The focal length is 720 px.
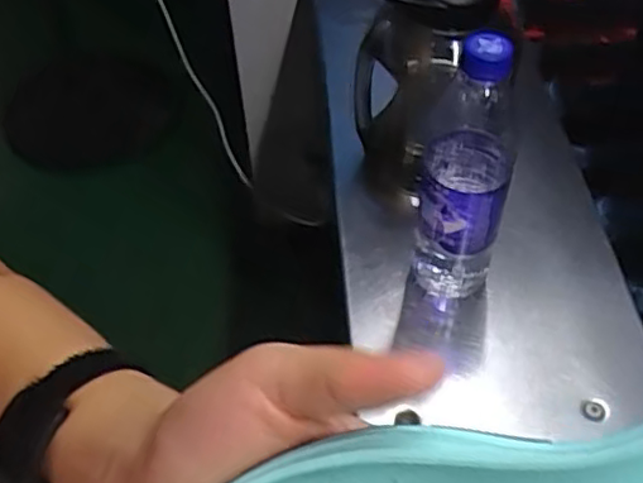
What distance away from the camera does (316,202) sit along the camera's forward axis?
1.419 meters

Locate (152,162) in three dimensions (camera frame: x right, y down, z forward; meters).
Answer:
(-0.511, -0.240, 2.211)

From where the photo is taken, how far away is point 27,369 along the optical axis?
293mm

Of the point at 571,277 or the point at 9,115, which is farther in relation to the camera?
the point at 9,115

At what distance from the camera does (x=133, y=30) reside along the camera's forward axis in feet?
6.625

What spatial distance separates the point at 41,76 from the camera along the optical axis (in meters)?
2.251

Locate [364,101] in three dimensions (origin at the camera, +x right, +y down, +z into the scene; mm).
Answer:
(40, -130, 671)

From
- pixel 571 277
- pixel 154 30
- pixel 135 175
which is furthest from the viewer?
pixel 135 175

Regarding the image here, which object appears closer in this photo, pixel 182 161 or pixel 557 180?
pixel 557 180

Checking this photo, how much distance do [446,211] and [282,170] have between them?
37.07 inches

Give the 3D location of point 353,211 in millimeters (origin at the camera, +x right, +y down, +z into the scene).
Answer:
(31, -29, 702)

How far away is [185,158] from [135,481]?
1987mm

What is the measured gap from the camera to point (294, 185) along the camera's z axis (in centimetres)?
143.3

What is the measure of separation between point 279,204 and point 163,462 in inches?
48.72

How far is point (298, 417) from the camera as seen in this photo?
20.0cm

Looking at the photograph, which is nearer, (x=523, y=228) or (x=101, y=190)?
(x=523, y=228)

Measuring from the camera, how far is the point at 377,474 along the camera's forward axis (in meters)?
0.189

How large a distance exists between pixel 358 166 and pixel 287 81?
0.577m

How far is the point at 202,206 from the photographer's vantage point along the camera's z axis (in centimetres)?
219.4

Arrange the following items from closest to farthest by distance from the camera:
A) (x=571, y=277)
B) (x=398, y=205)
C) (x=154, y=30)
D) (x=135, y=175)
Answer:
(x=571, y=277) → (x=398, y=205) → (x=154, y=30) → (x=135, y=175)

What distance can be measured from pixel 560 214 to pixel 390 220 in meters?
0.160

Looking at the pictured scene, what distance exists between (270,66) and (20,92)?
1356 millimetres

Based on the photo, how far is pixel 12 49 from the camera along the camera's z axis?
224.5 cm
